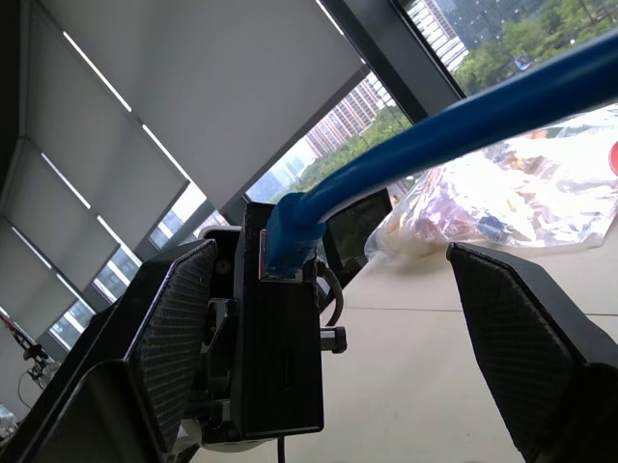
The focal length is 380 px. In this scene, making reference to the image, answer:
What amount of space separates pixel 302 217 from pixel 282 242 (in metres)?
0.01

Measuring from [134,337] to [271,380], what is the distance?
0.07 m

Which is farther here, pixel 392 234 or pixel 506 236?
pixel 392 234

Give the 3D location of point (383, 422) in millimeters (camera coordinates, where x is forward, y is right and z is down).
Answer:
(340, 72, 172)

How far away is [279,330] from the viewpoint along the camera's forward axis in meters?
0.12

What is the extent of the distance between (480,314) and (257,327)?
0.07 metres

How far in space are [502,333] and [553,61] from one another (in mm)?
52

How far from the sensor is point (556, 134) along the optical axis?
454 mm

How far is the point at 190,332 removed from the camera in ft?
0.27

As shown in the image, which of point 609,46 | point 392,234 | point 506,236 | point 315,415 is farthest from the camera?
point 392,234

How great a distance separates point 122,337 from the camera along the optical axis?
61mm

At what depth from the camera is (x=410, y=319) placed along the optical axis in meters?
0.46

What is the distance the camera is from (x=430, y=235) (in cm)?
50.4

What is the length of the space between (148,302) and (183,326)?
0.01 m

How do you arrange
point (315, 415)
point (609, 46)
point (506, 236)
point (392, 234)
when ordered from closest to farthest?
point (609, 46)
point (315, 415)
point (506, 236)
point (392, 234)

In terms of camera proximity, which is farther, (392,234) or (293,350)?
(392,234)

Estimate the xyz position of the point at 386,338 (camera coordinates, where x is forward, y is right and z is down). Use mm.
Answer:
(468, 102, 131)

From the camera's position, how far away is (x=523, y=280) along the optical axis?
7.3 centimetres

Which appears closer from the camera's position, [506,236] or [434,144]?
[434,144]

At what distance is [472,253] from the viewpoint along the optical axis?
0.302ft

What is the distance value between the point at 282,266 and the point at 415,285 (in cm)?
44.8

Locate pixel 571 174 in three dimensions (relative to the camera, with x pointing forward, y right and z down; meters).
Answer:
(0.399, 0.284, -0.061)

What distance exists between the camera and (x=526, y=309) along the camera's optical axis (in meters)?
0.07
